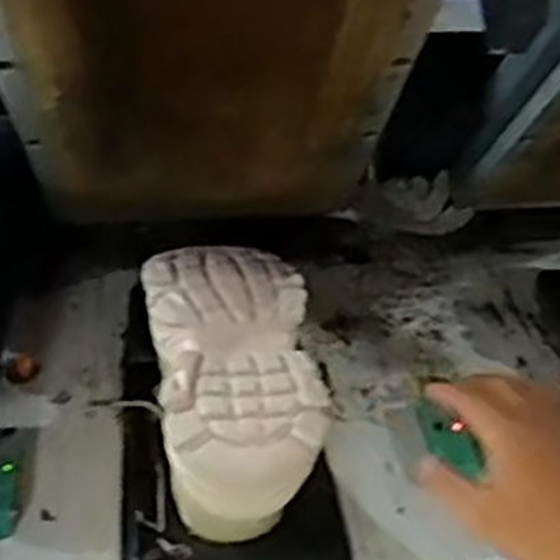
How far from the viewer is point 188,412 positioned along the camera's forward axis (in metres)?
0.608

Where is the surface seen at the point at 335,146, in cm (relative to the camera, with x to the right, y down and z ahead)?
(4.7, -11.4, 78.6)

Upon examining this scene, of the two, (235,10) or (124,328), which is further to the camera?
(124,328)

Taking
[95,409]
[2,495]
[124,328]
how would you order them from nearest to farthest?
1. [2,495]
2. [95,409]
3. [124,328]

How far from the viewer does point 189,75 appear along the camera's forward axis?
737mm

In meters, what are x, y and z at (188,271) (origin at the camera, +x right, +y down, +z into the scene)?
(-0.074, -0.008, 0.772)

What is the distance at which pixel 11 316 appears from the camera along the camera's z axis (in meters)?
0.914

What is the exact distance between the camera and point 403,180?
3.414 ft

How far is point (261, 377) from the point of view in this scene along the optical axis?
2.152 ft

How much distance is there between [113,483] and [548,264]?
1.673 feet

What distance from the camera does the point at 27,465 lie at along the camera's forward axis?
2.382 ft

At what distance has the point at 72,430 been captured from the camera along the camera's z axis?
760 millimetres

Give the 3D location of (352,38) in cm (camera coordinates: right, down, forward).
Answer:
(4.8, -15.9, 60.6)

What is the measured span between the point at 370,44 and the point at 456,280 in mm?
388

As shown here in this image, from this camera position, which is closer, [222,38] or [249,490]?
[249,490]

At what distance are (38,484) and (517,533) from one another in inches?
14.07

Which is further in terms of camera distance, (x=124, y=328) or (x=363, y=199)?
(x=363, y=199)

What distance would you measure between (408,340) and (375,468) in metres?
0.171

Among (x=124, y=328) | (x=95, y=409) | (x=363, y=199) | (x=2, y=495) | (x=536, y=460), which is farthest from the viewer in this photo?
(x=363, y=199)

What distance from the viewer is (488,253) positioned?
1000 mm

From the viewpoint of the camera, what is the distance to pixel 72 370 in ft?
2.726

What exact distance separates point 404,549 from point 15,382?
1.176 feet

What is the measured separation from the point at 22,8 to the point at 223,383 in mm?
272
